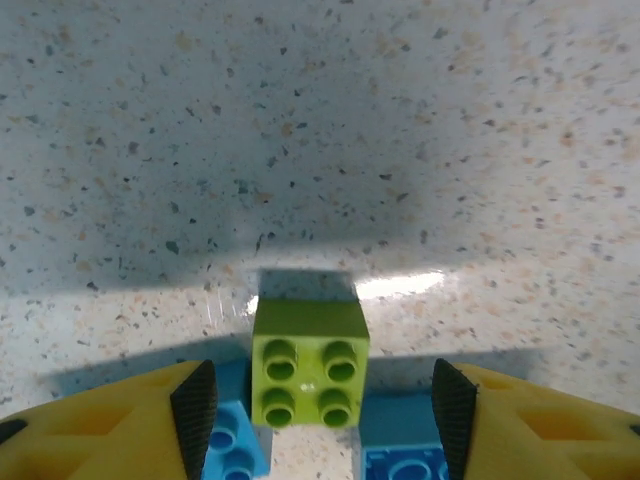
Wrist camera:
[request] The small green studded plastic brick @ (310,344) — depth?
Options: 24 mm | 103 mm | 50 mm | 213 mm
[reply] 103 mm
[request] How wide is the small green studded plastic brick @ (310,344), for grasping purposes?
Options: 144 mm | 31 mm | 67 mm
[reply] 31 mm
